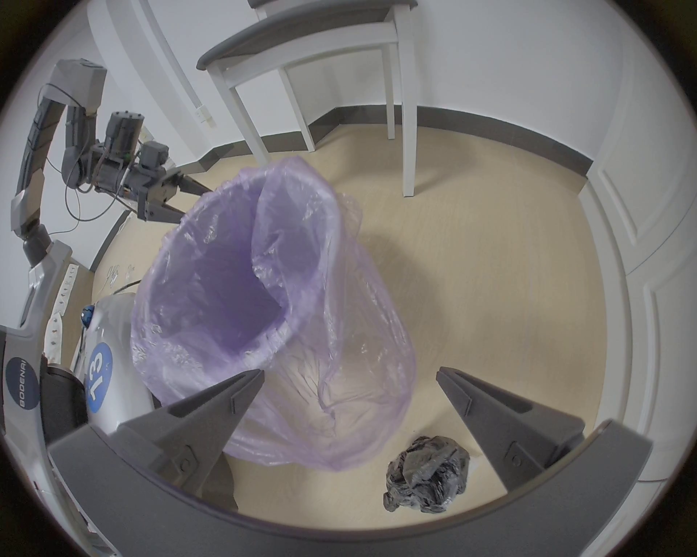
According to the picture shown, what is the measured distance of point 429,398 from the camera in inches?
9.95

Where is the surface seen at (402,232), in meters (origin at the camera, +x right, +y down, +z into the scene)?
(0.120, -0.105, 0.407)

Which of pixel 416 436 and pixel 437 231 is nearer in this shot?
pixel 416 436

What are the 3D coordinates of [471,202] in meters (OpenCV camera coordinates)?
(0.315, -0.195, 0.409)

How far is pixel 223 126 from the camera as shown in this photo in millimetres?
713

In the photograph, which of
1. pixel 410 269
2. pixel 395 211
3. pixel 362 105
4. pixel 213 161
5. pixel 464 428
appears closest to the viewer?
pixel 464 428

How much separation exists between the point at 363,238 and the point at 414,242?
0.114 meters

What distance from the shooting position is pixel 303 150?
0.704 metres

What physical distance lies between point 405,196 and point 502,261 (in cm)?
28.2

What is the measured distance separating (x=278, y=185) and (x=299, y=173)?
36 mm

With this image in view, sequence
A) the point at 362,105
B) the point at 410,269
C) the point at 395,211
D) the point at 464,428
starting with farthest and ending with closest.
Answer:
1. the point at 362,105
2. the point at 395,211
3. the point at 410,269
4. the point at 464,428

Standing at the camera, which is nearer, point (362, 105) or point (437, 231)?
point (437, 231)

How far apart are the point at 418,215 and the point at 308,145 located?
0.568 meters

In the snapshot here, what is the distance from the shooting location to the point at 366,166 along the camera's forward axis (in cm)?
55.5

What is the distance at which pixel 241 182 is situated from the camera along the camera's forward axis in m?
0.198

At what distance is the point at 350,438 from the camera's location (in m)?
0.244

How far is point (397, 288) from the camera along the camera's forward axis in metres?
0.350

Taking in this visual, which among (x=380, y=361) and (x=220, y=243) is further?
(x=380, y=361)

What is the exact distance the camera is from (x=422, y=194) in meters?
0.451

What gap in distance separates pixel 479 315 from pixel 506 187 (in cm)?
41.7

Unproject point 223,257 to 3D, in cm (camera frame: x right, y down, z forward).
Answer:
(-18.1, -3.1, 24.1)

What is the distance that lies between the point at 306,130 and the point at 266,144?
0.921ft

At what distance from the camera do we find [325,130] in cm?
72.4
